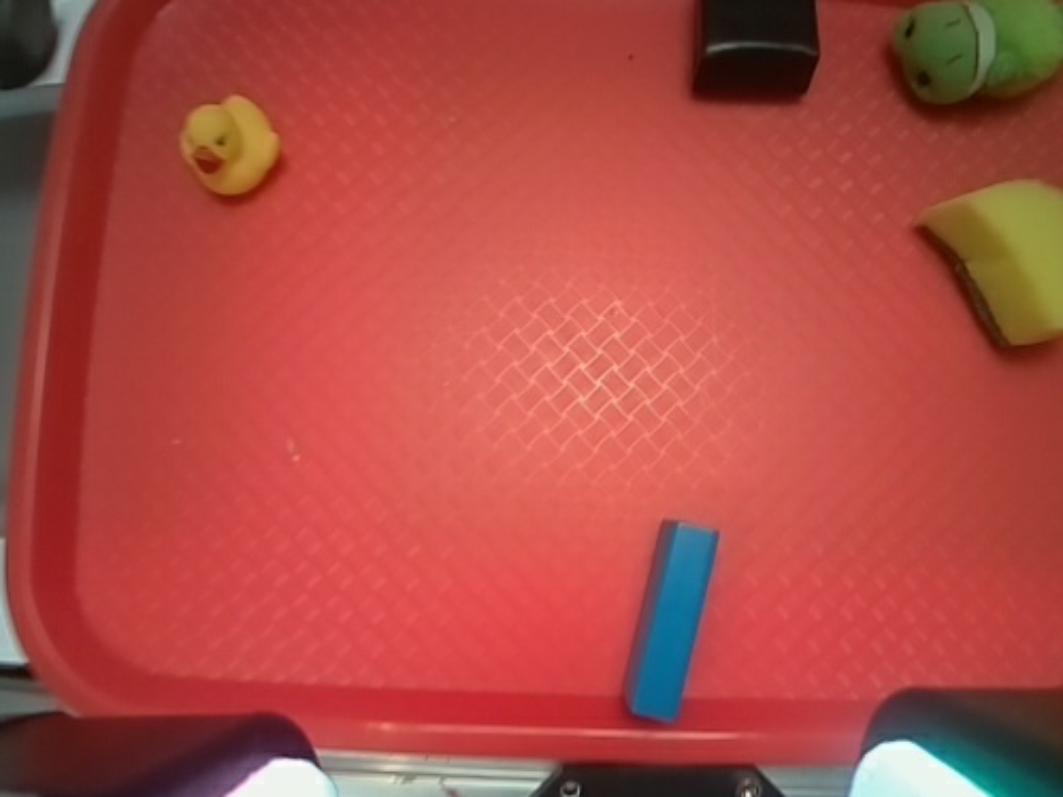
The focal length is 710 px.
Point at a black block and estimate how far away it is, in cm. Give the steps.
Pixel: (759, 26)
Edges: (697, 40), (816, 40)
Apparent size = 816 - 697 = 119 px
True size ~ 4.1 cm
Depth = focal length * true size / apparent size = 710 * 4.1 / 119 = 24.5 cm
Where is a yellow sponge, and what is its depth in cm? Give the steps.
Pixel: (1015, 233)
Edges: (990, 189), (1041, 342)
Apparent size = sqrt((1041 - 990)**2 + (342 - 189)**2) = 161 px
True size ~ 5.5 cm
Depth = focal length * true size / apparent size = 710 * 5.5 / 161 = 24.3 cm
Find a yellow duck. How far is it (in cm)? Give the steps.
Pixel: (229, 141)
Edges: (207, 105), (253, 189)
Apparent size = sqrt((253 - 207)**2 + (189 - 105)**2) = 96 px
True size ~ 3.1 cm
Depth = focal length * true size / apparent size = 710 * 3.1 / 96 = 22.9 cm
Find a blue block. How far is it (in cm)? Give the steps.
Pixel: (682, 559)
Edges: (647, 717), (691, 524)
Apparent size = sqrt((691 - 647)**2 + (717 - 524)**2) = 198 px
True size ~ 6.2 cm
Depth = focal length * true size / apparent size = 710 * 6.2 / 198 = 22.2 cm
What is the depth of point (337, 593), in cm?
24.7
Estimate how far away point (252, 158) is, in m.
0.243
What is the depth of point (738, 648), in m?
0.247
